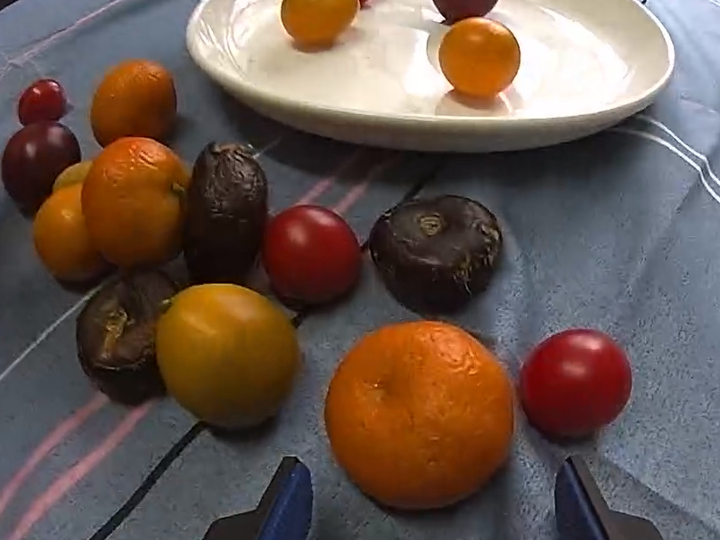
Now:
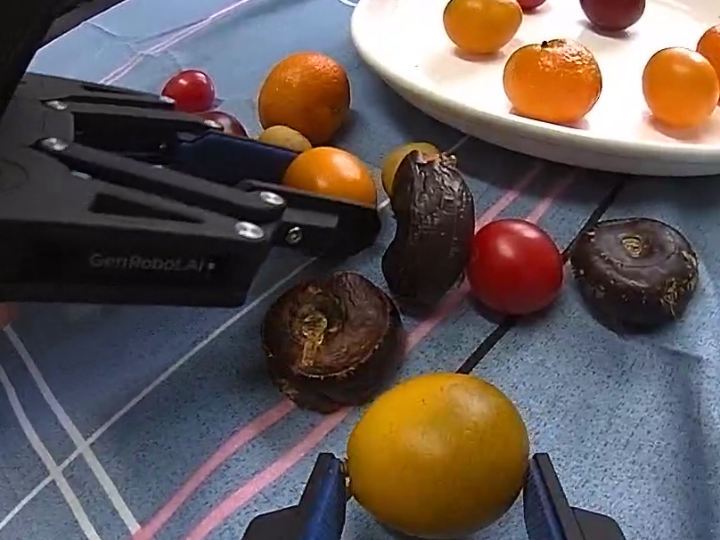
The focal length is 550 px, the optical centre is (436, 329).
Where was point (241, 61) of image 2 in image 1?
[96, 66]
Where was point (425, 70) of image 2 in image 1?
[258, 65]
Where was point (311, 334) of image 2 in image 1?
[112, 328]
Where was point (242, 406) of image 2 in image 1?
[62, 402]
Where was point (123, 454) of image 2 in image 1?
out of view
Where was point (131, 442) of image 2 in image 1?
out of view
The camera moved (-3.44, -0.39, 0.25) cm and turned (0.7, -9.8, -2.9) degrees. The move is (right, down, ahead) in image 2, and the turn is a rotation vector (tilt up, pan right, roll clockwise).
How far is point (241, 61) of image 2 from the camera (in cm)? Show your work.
In image 1: (96, 66)
Lens distortion: too large to triangulate
Depth by eye ~ 29.4 cm
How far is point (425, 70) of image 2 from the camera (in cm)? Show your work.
In image 1: (258, 65)
Lens distortion: too large to triangulate
Depth by eye ~ 26.0 cm
